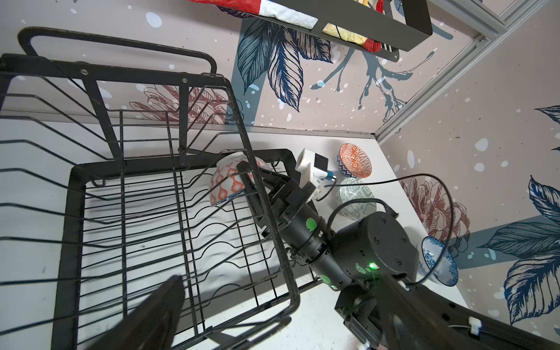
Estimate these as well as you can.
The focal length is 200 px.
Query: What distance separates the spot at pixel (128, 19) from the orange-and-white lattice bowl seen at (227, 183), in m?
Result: 0.322
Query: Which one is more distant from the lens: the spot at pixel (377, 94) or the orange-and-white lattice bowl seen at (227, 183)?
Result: spot at pixel (377, 94)
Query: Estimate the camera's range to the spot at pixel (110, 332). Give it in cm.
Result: 6.1
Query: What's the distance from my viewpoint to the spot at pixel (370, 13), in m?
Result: 0.259
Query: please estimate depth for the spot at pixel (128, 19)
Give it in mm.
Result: 336
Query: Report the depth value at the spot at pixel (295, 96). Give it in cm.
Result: 58.0
